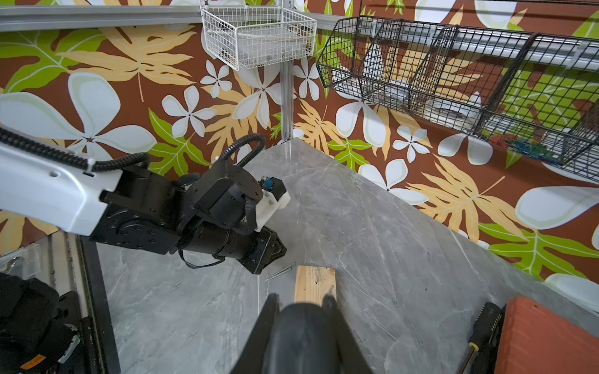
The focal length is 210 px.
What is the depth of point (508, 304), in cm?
39.2
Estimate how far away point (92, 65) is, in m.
0.44
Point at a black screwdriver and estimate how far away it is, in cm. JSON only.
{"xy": [489, 316], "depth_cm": 38.3}
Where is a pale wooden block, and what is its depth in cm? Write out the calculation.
Position in the image: (314, 278)
Edges: (295, 284), (335, 287)
Size in pixels = sqrt((335 - 295)^2 + (287 - 284)^2) = 40 px
True size: about 7.7 cm
Depth = focal length * true size / size in pixels = 210 * 7.7 / 40 = 40.4 cm
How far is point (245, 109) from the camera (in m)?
0.74
